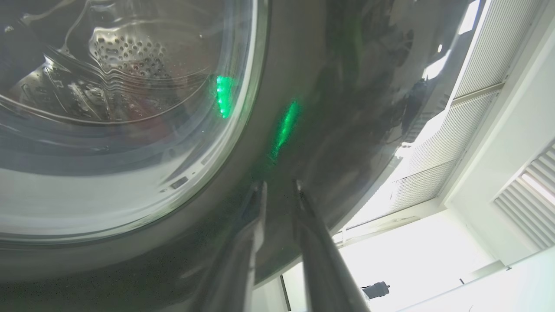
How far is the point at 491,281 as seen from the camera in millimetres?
1100

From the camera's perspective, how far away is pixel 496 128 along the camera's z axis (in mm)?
2024

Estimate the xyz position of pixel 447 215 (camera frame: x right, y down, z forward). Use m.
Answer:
(2.285, 0.666, 2.781)

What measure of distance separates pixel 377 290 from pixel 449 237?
1.868 m

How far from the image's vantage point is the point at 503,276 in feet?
3.602

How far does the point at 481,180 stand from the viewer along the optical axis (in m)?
2.348

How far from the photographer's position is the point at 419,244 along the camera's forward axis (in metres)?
2.614

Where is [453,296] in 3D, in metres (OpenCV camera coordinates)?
(0.967, 0.721, 1.111)

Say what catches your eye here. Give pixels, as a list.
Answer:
- glass bowl [108, 108]

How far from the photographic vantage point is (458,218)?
2.721 meters

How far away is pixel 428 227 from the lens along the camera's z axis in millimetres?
2738

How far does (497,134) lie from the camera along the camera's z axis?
2.036 m
